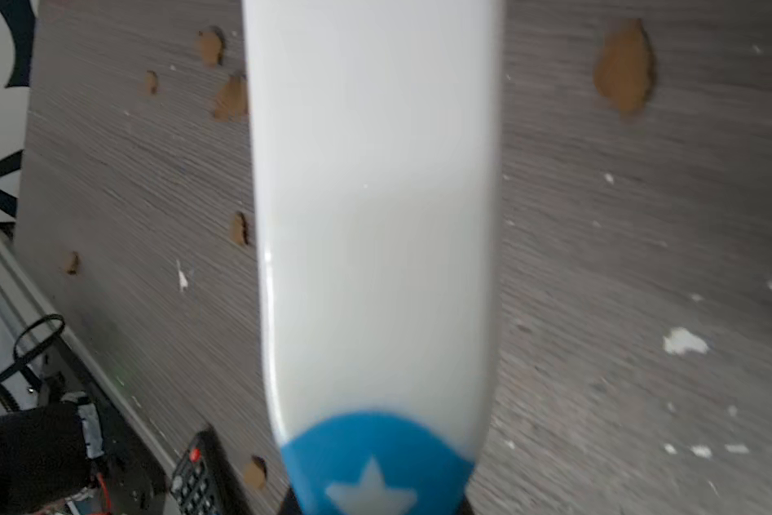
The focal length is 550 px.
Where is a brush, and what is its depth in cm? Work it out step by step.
Pixel: (373, 73)
Edge pixels: (253, 186), (498, 186)
Size in the image = 498 - 253 = 245 px
Real size ≈ 2.8 cm
Distance from the camera = focal length * real size / size in the image = 550 * 2.8 / 245 = 6.3 cm
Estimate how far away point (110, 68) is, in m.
0.42
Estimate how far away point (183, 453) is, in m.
0.32
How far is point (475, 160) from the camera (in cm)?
6.1
